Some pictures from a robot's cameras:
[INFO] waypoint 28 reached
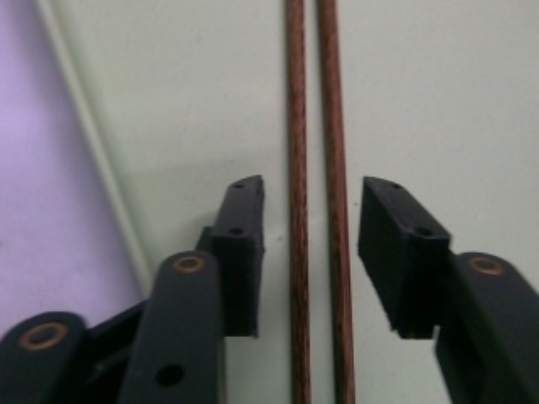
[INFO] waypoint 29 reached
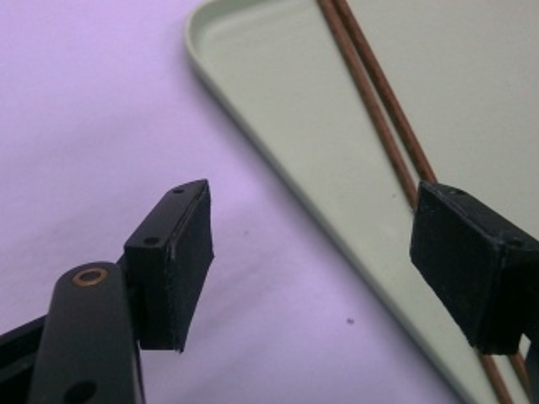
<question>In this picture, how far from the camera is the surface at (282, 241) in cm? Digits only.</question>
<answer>16.3</answer>
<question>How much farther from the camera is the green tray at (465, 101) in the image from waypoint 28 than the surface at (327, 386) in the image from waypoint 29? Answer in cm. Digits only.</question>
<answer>3.2</answer>
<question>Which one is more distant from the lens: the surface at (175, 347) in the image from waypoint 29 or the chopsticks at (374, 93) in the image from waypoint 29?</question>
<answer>chopsticks at (374, 93) in the image from waypoint 29</answer>
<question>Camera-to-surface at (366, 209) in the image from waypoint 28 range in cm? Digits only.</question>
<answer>9.5</answer>
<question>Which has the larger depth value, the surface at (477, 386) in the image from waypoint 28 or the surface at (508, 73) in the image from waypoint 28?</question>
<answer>surface at (508, 73) in the image from waypoint 28</answer>
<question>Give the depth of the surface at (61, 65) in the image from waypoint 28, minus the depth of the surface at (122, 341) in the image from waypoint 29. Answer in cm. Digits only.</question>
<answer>4.2</answer>
